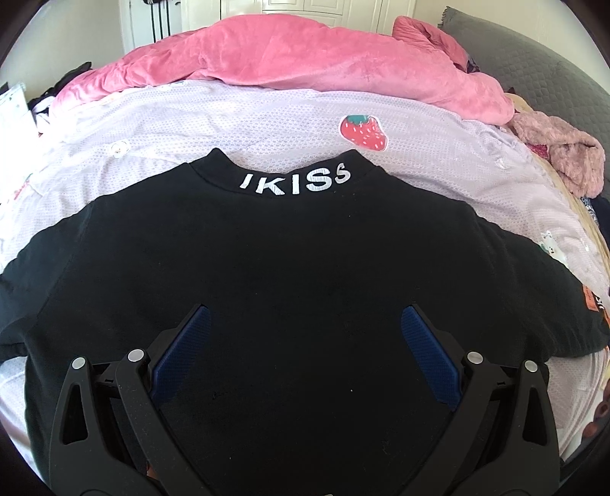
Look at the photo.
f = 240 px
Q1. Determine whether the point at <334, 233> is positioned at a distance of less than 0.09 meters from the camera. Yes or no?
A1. no

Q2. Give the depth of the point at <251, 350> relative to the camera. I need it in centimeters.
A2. about 11.1 centimeters

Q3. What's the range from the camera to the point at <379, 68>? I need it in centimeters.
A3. about 28.4 centimeters

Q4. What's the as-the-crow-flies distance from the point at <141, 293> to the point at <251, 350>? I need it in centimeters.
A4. about 7.7 centimeters

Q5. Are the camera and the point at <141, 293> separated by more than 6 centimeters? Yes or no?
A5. yes

